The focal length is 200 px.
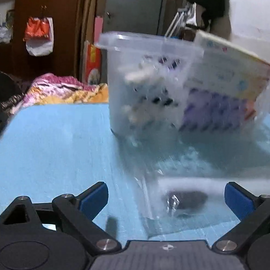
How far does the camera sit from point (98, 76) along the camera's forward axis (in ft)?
8.33

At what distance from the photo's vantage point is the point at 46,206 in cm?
9.4

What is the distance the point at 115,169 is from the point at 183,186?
7.5 centimetres

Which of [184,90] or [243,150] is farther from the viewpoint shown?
[243,150]

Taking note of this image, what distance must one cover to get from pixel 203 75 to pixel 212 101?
43 mm

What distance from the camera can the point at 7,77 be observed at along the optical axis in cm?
110.2

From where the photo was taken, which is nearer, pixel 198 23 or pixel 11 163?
pixel 11 163

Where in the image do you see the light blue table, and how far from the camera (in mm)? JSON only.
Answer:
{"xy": [57, 152], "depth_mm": 234}

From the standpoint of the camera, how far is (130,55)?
206 millimetres

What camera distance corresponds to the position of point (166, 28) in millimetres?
2380

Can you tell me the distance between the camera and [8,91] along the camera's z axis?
41.41 inches

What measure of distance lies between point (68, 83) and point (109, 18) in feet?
5.26

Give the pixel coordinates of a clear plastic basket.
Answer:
[149,86]

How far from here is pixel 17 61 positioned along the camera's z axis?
2.00 m

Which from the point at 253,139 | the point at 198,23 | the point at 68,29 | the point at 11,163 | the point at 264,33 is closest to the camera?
the point at 11,163

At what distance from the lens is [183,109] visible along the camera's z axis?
0.829 ft

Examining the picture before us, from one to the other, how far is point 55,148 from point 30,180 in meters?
0.06

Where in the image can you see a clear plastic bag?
(220, 190)

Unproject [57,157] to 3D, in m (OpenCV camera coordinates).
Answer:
(-0.093, 0.025, 0.228)

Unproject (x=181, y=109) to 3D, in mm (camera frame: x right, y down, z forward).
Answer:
(59, -33, 252)
